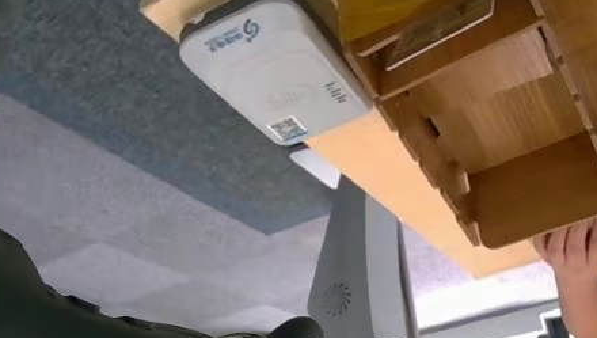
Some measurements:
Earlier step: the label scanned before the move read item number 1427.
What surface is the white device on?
A light wood tabletop.
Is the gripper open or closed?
Can't tell; its jaws aren't clearly visible.
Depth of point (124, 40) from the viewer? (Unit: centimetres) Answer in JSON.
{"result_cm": 147}
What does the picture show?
A tilted view of a white device with a QR code and a wooden organizer on a light wood surface, with a hand at the right edge and grey carpet beyond.
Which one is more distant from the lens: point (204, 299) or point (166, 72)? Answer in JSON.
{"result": "point (204, 299)"}
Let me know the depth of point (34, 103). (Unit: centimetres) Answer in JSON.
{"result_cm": 166}
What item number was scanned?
The scanned item number was 1427.
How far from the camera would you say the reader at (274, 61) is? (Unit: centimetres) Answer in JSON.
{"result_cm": 38}
